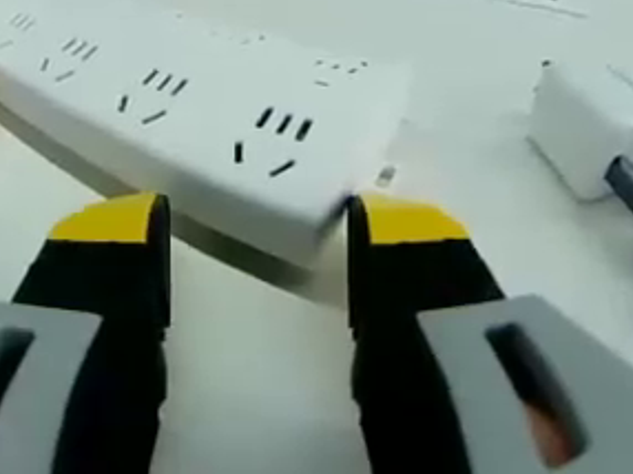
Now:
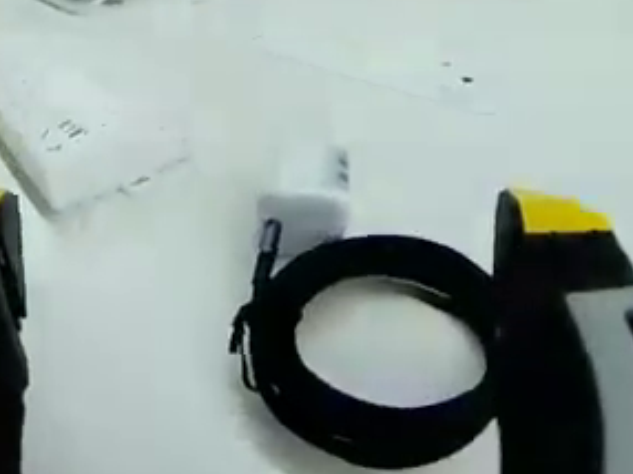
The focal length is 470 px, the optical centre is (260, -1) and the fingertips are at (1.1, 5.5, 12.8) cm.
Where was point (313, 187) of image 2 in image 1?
out of view
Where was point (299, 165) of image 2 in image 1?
[610, 95]
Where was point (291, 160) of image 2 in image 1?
[595, 93]
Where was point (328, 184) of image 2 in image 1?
out of view
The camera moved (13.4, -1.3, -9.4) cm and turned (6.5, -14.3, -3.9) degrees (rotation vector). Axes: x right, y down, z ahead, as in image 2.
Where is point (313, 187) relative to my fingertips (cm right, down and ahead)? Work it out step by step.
In image 1: out of view, so can't triangulate
Depth by eye ≈ 17.0 cm
Right of the camera ≈ 2.0 cm
Down from the camera ≈ 7.3 cm
Offset = (right, down, depth) - fingertips = (2.0, 7.3, 17.0) - (1.1, 5.5, 12.8) = (0.9, 1.8, 4.2) cm
Would the fingertips close on that exact spot? no
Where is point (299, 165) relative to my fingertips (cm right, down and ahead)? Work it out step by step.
In image 1: (610, 95)
Lens distortion: too large to triangulate
Depth by eye ≈ 18.6 cm
Right of the camera ≈ 1.6 cm
Down from the camera ≈ 6.9 cm
Offset = (right, down, depth) - fingertips = (1.6, 6.9, 18.6) - (1.1, 5.5, 12.8) = (0.5, 1.4, 5.8) cm
Would the fingertips close on that exact spot? no
